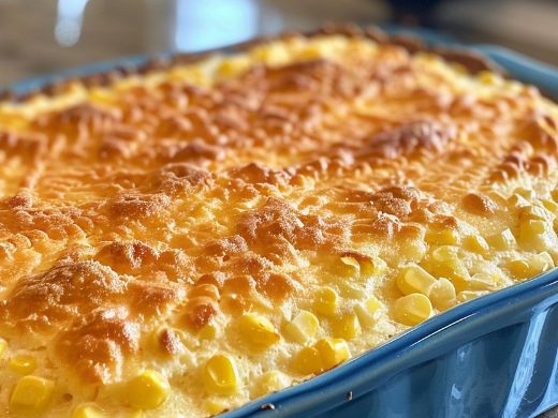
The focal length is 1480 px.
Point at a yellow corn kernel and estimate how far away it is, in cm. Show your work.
Location: (321, 357)
Edges: (293, 366), (348, 347)
Size in the image = √((348 − 293)² + (366 − 347)²) = 58 px
Real size ≈ 1.2 cm
Distance from the camera = focal length × real size / size in the image = 1480 × 1.2 / 58 = 30.6 cm
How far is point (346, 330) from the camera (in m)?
0.318
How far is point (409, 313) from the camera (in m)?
0.325
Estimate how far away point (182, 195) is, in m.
0.361
